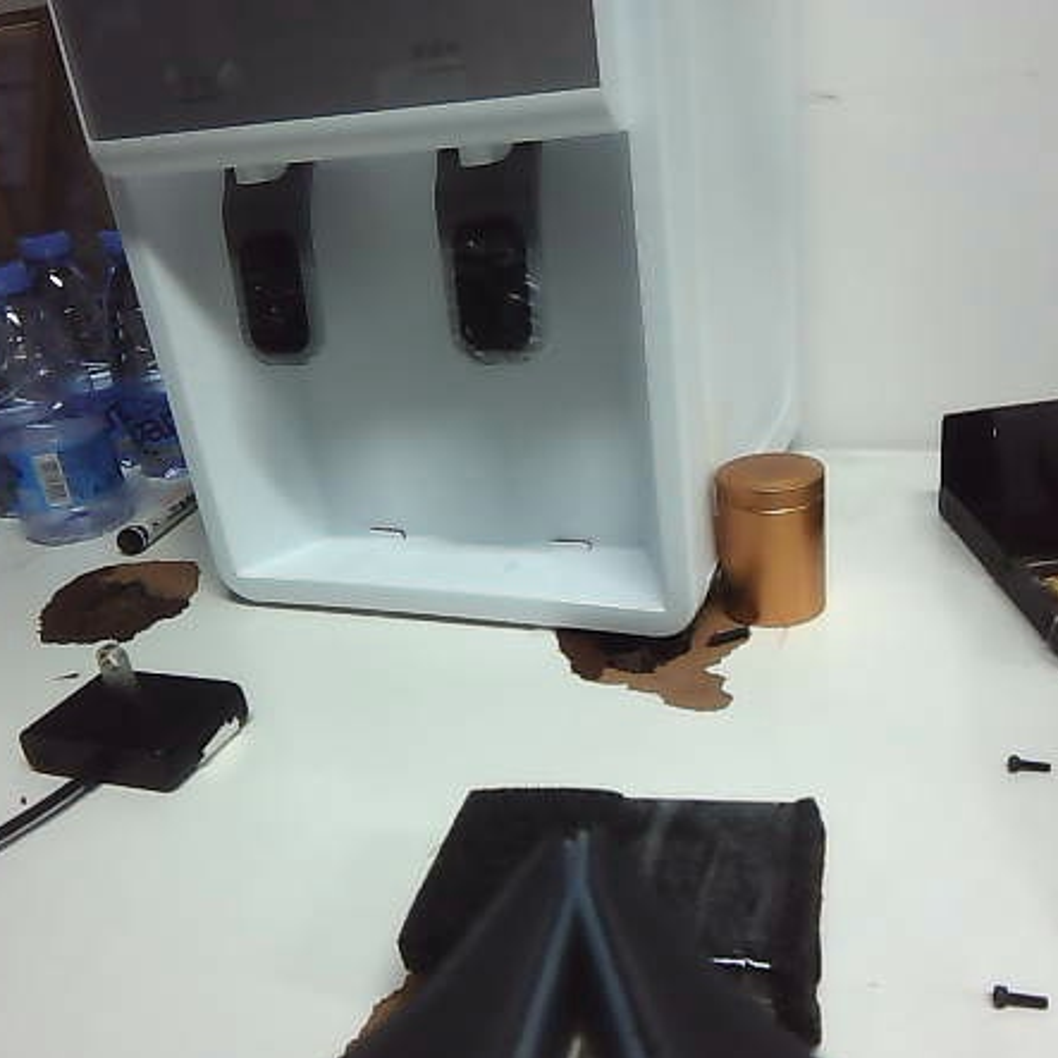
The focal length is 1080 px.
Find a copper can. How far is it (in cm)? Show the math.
Position in the image: (767, 490)
Endpoints: (767, 454), (772, 624)
Size in the image = sqrt((772 - 767)^2 + (624 - 454)^2) = 170 px
Actual size ≈ 7.4 cm
Depth = focal length * actual size / size in the image = 1080 * 7.4 / 170 = 47.0 cm
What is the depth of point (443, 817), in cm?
38.0
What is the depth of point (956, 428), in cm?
52.2
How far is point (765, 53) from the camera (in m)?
0.518
